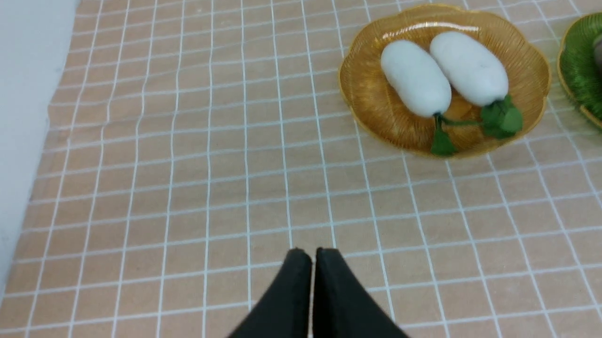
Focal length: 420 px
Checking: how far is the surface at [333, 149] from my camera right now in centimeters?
approximately 53.1 cm
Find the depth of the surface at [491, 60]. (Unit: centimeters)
approximately 51.2 cm
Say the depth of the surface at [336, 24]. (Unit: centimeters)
approximately 64.1 cm
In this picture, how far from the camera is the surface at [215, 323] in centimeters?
approximately 44.2 cm
